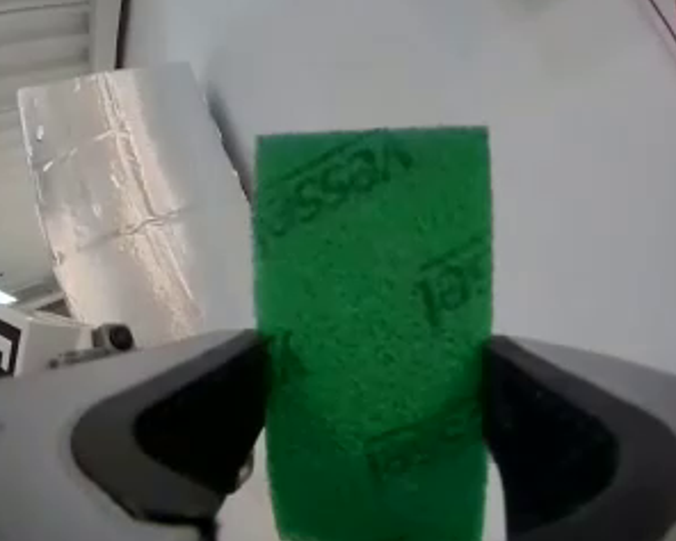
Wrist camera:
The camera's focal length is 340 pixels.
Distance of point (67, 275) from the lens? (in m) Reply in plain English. Somewhere near 0.502 meters.
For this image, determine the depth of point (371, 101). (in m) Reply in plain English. Looks like 0.408 meters.
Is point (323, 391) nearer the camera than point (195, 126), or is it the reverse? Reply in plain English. The closer one is point (323, 391).
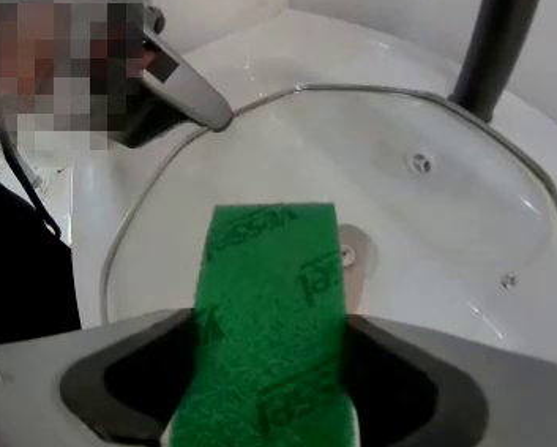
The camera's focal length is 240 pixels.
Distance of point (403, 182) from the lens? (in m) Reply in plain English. Somewhere near 0.191 meters.
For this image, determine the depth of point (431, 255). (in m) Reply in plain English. Looks like 0.166 meters.
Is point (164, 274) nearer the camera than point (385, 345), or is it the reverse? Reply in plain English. The closer one is point (385, 345).
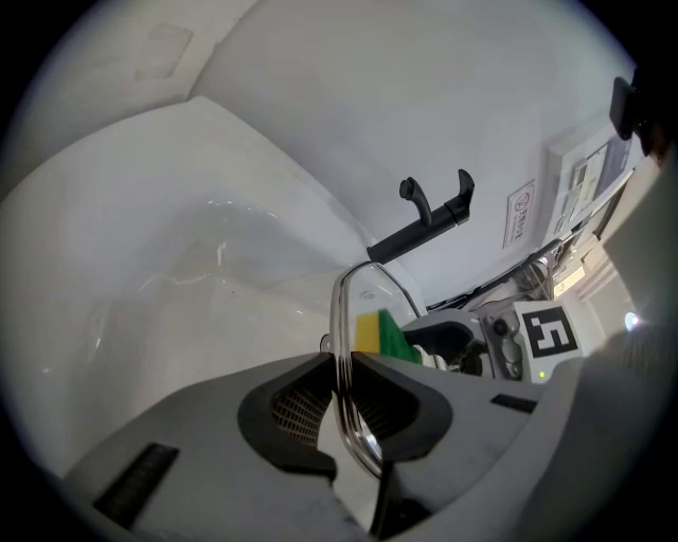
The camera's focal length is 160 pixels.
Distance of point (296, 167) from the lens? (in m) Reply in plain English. Somewhere near 0.198 meters.
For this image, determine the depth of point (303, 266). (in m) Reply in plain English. Looks like 0.214 meters.
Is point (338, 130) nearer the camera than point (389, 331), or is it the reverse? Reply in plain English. The closer one is point (389, 331).
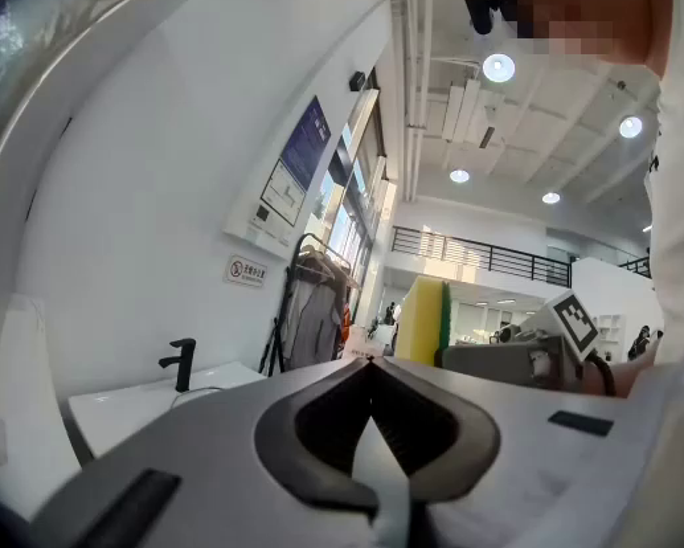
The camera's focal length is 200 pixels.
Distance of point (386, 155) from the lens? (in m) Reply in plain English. Somewhere near 3.998 meters.
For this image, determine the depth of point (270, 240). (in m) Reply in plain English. Looks like 0.917 meters.
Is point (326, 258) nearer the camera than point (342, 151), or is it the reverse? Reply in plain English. The closer one is point (326, 258).
